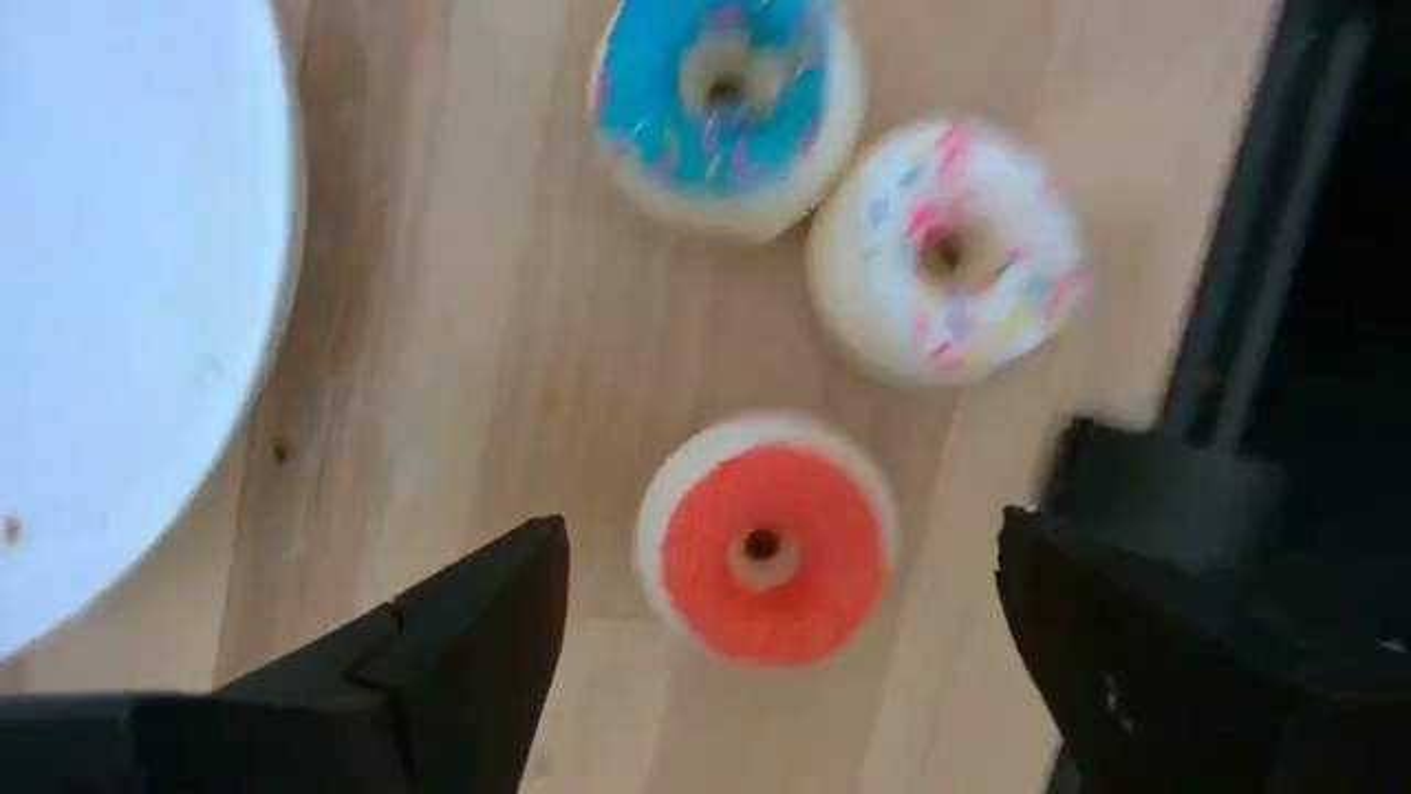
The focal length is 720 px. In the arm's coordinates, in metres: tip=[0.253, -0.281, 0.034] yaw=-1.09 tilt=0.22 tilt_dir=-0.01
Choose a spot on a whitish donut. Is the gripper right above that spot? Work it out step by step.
Whitish donut: at (949, 267)
Spot straight below the gripper: (761, 502)
Error right in the picture ≈ 0.038 m
Error up in the picture ≈ 0.041 m
Picture right, in the arm's axes = (cos(yaw), sin(yaw)) = (cos(-1.09), sin(-1.09)) = (0.462, -0.887)
Picture up, in the arm's axes = (-sin(yaw), cos(yaw)) = (0.887, 0.462)
Move = error right × picture right + error up × picture up = 0.038 × (0.462, -0.887) + 0.041 × (0.887, 0.462) = (0.054, -0.015) m
Target = tip + move = (0.253, -0.281) + (0.054, -0.015) = (0.307, -0.296) m
Length of the move = √(0.054² + (-0.015)²) = 0.056 m
Lined up (within 0.02 m)? 0.056 ≥ 0.02, so no
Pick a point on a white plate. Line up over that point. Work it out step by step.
White plate: at (148, 151)
Spot straight below the gripper: (761, 502)
Error right in the picture ≈ -0.102 m
Error up in the picture ≈ 0.060 m
Picture right, in the arm's axes = (cos(yaw), sin(yaw)) = (cos(-1.09), sin(-1.09)) = (0.462, -0.887)
Picture up, in the arm's axes = (-sin(yaw), cos(yaw)) = (0.887, 0.462)
Move = error right × picture right + error up × picture up = -0.102 × (0.462, -0.887) + 0.060 × (0.887, 0.462) = (0.006, 0.118) m
Target = tip + move = (0.253, -0.281) + (0.006, 0.118) = (0.259, -0.163) m
Length of the move = √(0.006² + 0.118²) = 0.118 m
Lined up to begin with (within 0.02 m)? 0.118 ≥ 0.02, so no
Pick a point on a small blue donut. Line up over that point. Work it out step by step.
Small blue donut: at (713, 153)
Spot straight below the gripper: (761, 502)
Error right in the picture ≈ -0.007 m
Error up in the picture ≈ 0.059 m
Picture right, in the arm's axes = (cos(yaw), sin(yaw)) = (cos(-1.09), sin(-1.09)) = (0.462, -0.887)
Picture up, in the arm's axes = (-sin(yaw), cos(yaw)) = (0.887, 0.462)
Move = error right × picture right + error up × picture up = -0.007 × (0.462, -0.887) + 0.059 × (0.887, 0.462) = (0.049, 0.033) m
Target = tip + move = (0.253, -0.281) + (0.049, 0.033) = (0.302, -0.248) m
Length of the move = √(0.049² + 0.033²) = 0.059 m
Lined up to begin with (within 0.02 m)? 0.059 ≥ 0.02, so no
